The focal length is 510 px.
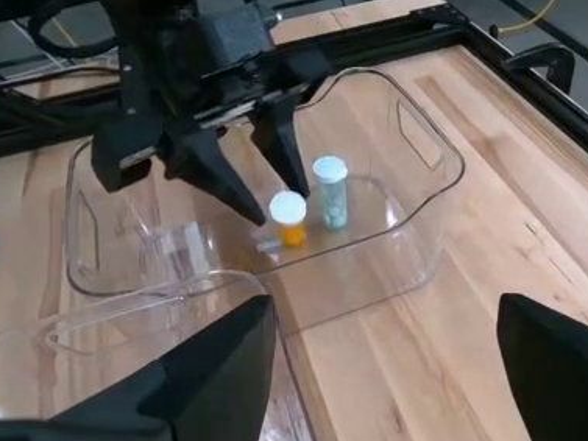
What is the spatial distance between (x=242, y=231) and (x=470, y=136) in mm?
254

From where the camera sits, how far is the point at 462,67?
0.607 metres

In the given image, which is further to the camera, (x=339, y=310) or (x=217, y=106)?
(x=339, y=310)

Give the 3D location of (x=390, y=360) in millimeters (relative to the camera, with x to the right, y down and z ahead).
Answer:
(68, 97, 345)

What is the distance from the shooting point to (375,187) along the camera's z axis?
47.3 cm

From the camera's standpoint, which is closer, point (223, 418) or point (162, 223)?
point (223, 418)

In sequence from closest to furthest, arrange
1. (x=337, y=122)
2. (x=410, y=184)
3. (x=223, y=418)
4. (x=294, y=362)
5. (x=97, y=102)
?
(x=223, y=418)
(x=294, y=362)
(x=410, y=184)
(x=337, y=122)
(x=97, y=102)

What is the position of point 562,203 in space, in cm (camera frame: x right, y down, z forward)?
(23.9, -1.5, 42.8)

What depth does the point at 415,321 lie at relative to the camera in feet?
1.196

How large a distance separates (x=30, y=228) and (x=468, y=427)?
0.421m

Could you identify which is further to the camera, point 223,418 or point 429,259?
point 429,259

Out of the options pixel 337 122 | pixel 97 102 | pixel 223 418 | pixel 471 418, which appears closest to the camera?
pixel 223 418

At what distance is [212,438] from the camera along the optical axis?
7.1 cm

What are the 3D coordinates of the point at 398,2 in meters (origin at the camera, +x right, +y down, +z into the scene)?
(0.160, -0.332, 0.760)

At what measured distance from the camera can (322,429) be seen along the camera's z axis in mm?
319

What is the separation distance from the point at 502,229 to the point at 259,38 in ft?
0.818

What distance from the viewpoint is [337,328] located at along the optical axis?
0.370 meters

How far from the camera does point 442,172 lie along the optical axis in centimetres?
34.5

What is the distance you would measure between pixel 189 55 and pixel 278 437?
0.252m

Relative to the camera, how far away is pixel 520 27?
2.489 meters

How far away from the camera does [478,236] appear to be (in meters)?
0.413

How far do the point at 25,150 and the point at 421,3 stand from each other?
57.0 cm

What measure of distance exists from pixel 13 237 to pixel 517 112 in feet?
1.697
